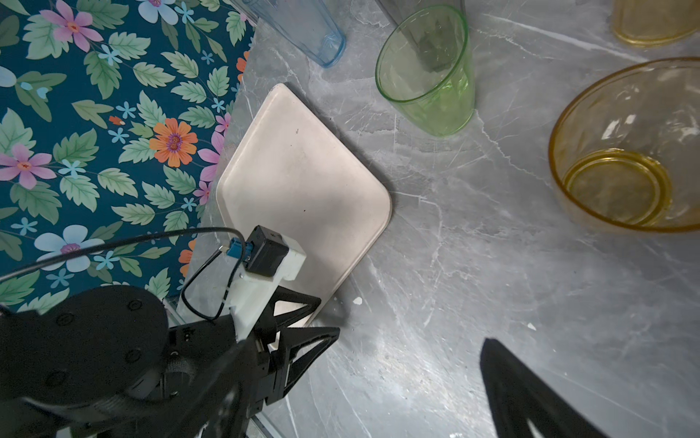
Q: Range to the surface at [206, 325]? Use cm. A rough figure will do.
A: 22 cm.
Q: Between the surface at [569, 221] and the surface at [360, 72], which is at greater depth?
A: The surface at [360, 72].
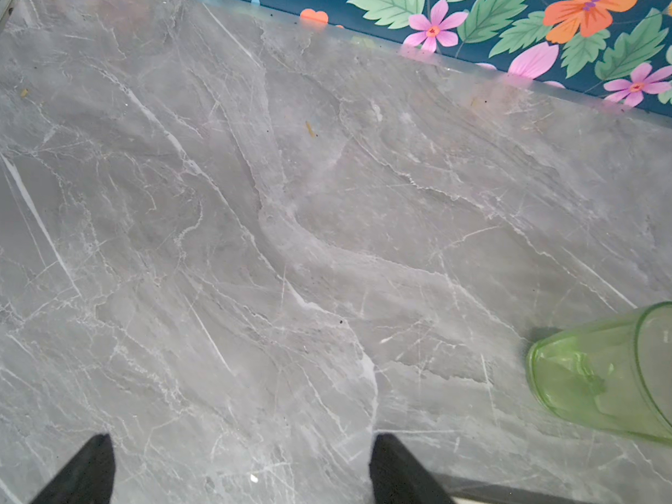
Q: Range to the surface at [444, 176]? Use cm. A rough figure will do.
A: 39 cm.
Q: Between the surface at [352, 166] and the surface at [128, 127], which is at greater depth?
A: The surface at [352, 166].
